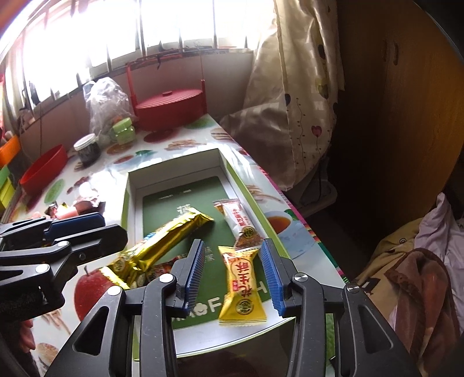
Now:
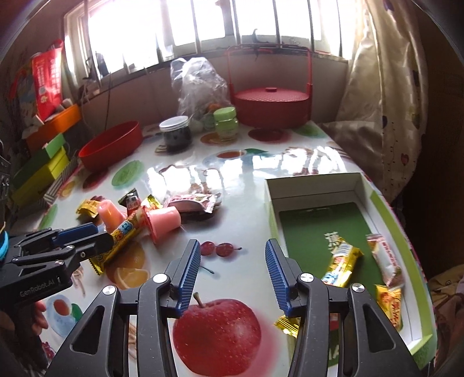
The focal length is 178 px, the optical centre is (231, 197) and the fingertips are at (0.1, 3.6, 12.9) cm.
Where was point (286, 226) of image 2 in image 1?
[146, 206]
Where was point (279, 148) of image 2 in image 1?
[164, 145]
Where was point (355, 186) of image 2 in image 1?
[219, 161]
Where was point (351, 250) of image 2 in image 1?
[190, 215]
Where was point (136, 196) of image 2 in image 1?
[55, 206]
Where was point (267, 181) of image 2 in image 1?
[129, 174]
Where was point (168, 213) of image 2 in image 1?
[69, 212]
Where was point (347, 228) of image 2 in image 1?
[203, 199]
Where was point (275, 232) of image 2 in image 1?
[127, 212]
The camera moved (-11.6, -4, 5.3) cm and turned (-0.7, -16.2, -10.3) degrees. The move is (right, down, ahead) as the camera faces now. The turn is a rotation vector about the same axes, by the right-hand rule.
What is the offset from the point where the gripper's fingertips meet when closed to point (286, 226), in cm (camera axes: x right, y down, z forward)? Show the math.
In image 1: (146, 206)
Lens distortion: too large to triangulate
Estimated depth ≈ 20.4 cm
Right of the camera ≈ 6.6 cm
Down from the camera ≈ 3.4 cm
Offset = (right, down, depth) - fingertips = (6.6, 3.4, 20.4) - (0.1, 3.6, 12.9) = (6.5, -0.2, 7.5) cm
Between the fingers? no
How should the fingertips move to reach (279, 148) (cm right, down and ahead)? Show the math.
In image 1: (164, 145)
Lens distortion: too large to triangulate
Estimated depth ≈ 33.9 cm
Right of the camera ≈ 9.7 cm
Down from the camera ≈ -9.8 cm
Offset = (right, down, depth) - fingertips = (9.7, -9.8, 33.9) - (0.1, 3.6, 12.9) = (9.6, -13.4, 21.0) cm
Between the fingers? no
